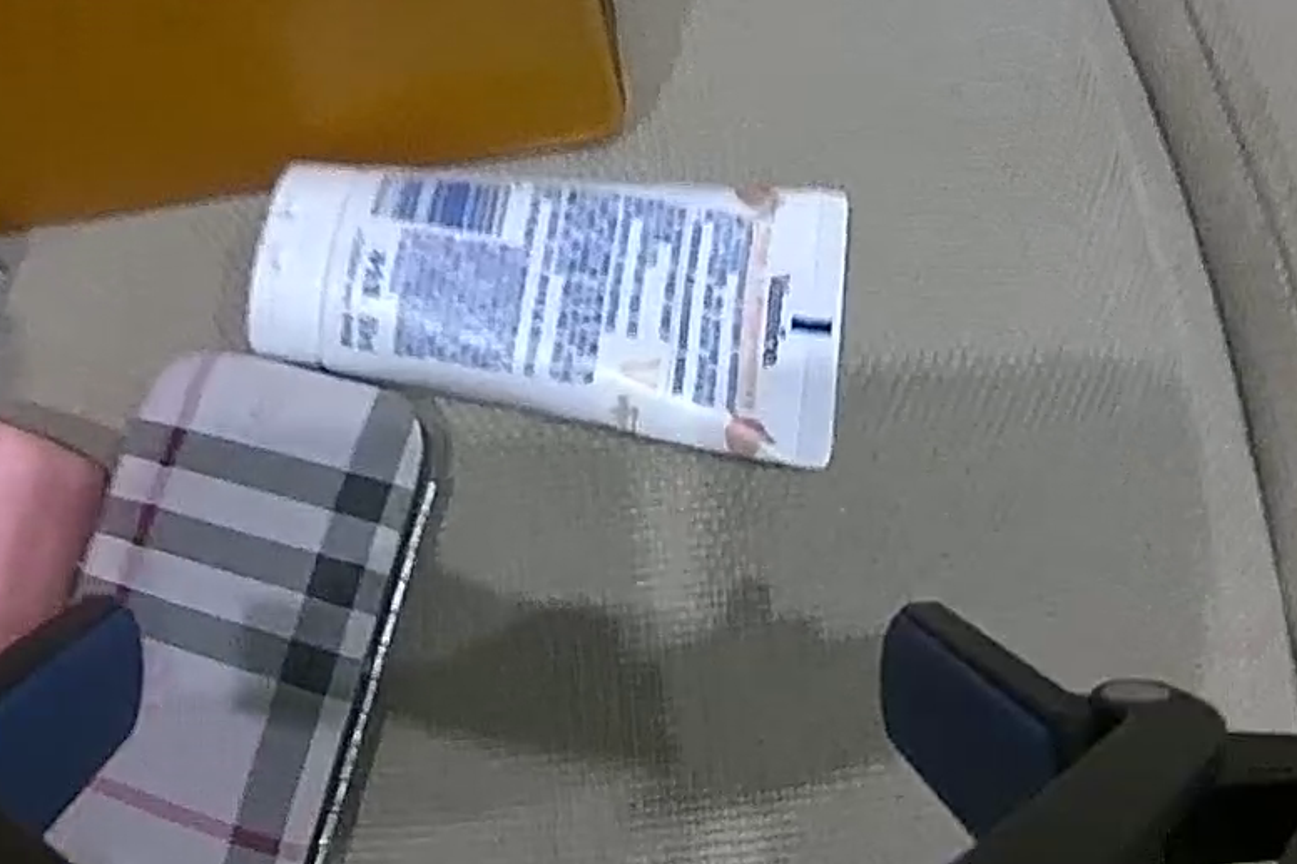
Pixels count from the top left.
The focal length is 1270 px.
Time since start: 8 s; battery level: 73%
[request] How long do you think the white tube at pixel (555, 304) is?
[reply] approx. 11.3 cm
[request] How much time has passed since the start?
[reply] 8 seconds
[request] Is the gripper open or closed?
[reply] The gripper is open, with its two jaws spread apart.
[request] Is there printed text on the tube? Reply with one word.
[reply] Yes
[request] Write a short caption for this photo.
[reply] Gripper above assorted personal items
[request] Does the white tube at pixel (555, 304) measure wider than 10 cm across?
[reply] nope
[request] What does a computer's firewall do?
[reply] Filters network traffic
